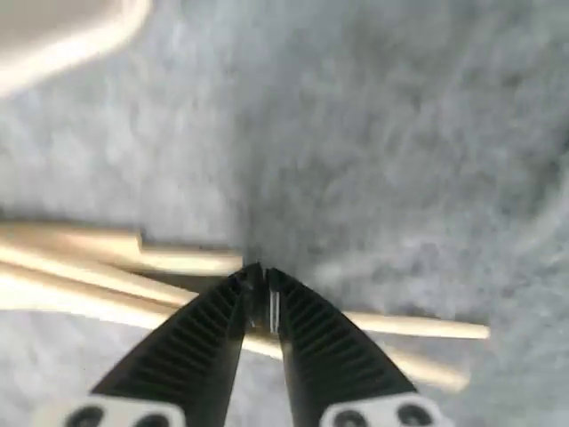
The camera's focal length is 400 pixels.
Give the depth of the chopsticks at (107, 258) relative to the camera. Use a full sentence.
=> The z-distance from the camera to the chopsticks at (107, 258) is 12.5 centimetres.
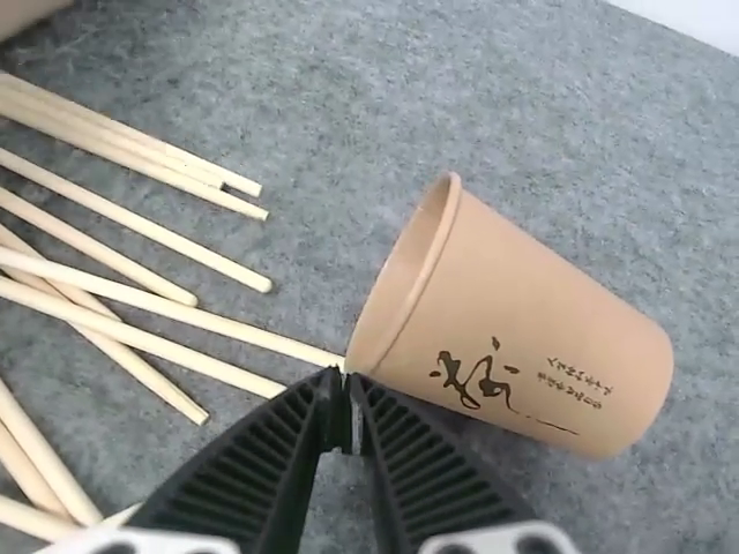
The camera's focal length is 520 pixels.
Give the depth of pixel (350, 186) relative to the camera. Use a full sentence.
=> The z-distance from the camera to pixel (350, 186) is 18.7 centimetres.
